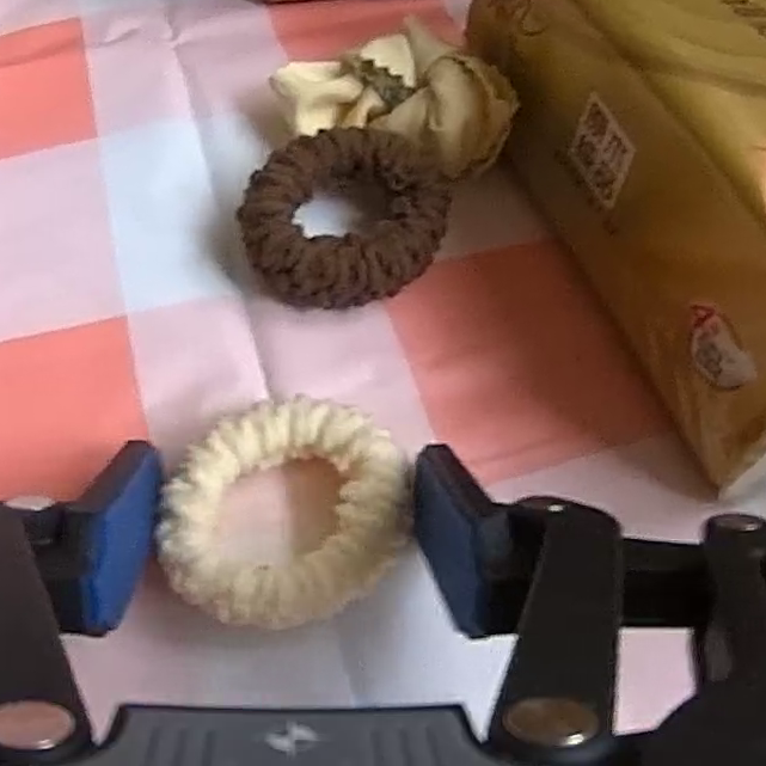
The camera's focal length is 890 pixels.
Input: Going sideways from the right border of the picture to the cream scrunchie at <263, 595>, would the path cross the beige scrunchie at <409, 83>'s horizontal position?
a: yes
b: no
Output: a
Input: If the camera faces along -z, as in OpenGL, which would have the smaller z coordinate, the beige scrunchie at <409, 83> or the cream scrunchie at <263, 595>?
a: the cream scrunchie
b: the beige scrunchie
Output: b
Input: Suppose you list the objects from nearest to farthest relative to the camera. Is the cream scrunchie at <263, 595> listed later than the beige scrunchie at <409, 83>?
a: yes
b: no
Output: b
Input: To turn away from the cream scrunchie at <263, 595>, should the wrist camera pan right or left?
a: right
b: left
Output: a
